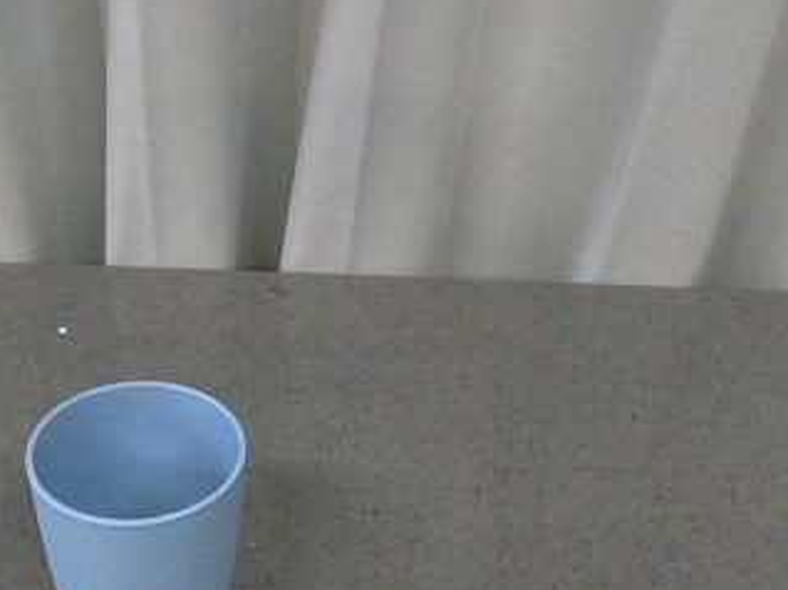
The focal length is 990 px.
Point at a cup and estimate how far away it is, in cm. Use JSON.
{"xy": [132, 464], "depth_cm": 40.2}
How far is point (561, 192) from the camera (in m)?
0.661
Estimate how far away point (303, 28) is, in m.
0.605
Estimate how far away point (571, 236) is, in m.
0.681
